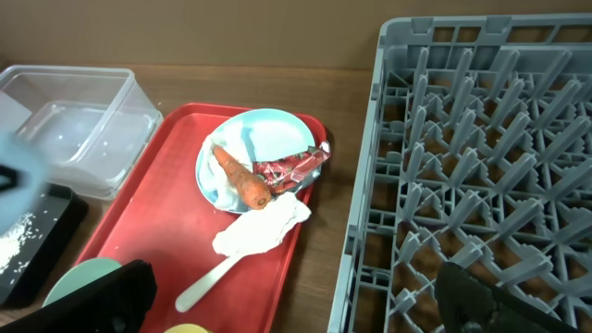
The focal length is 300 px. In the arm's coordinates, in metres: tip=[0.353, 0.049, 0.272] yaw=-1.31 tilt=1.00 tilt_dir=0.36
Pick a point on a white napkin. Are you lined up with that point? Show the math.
White napkin: at (253, 235)
Spot straight below the gripper: (328, 323)
Error right in the picture ≈ -0.092 m
Error up in the picture ≈ 0.105 m
Picture right, in the arm's axes = (cos(yaw), sin(yaw)) = (cos(-1.31), sin(-1.31)) = (0.258, -0.966)
Picture up, in the arm's axes = (-sin(yaw), cos(yaw)) = (0.966, 0.258)
Move = error right × picture right + error up × picture up = -0.092 × (0.258, -0.966) + 0.105 × (0.966, 0.258) = (0.078, 0.116) m
Target = tip + move = (0.353, 0.049) + (0.078, 0.116) = (0.431, 0.165) m
Length of the move = √(0.078² + 0.116²) = 0.140 m
Lined up (within 0.02 m)? 0.140 ≥ 0.02, so no
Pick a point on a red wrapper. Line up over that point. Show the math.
Red wrapper: at (290, 172)
Spot straight below the gripper: (328, 323)
Error right in the picture ≈ -0.043 m
Error up in the picture ≈ 0.183 m
Picture right, in the arm's axes = (cos(yaw), sin(yaw)) = (cos(-1.31), sin(-1.31)) = (0.258, -0.966)
Picture up, in the arm's axes = (-sin(yaw), cos(yaw)) = (0.966, 0.258)
Move = error right × picture right + error up × picture up = -0.043 × (0.258, -0.966) + 0.183 × (0.966, 0.258) = (0.166, 0.089) m
Target = tip + move = (0.353, 0.049) + (0.166, 0.089) = (0.519, 0.138) m
Length of the move = √(0.166² + 0.089²) = 0.188 m
Lined up to begin with (within 0.02 m)? 0.188 ≥ 0.02, so no
